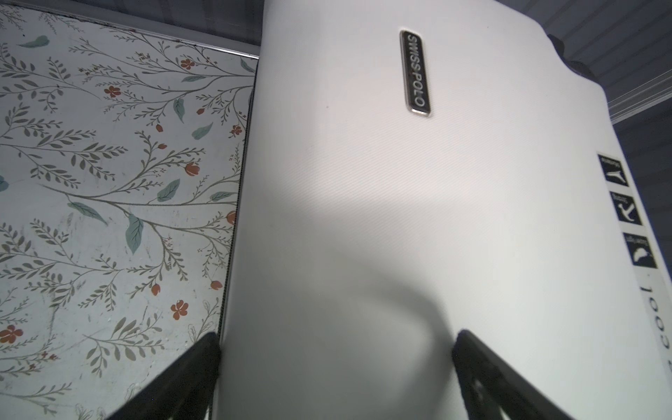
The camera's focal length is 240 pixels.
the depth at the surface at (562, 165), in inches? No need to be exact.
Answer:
Approximately 6 in.
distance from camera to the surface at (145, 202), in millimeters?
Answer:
Approximately 264 mm.
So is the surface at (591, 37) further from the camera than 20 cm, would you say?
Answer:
Yes.
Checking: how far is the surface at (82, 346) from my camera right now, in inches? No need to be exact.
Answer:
Approximately 9 in.
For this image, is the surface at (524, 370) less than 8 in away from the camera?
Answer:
Yes.
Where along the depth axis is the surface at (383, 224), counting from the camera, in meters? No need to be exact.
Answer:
Approximately 0.10 m.
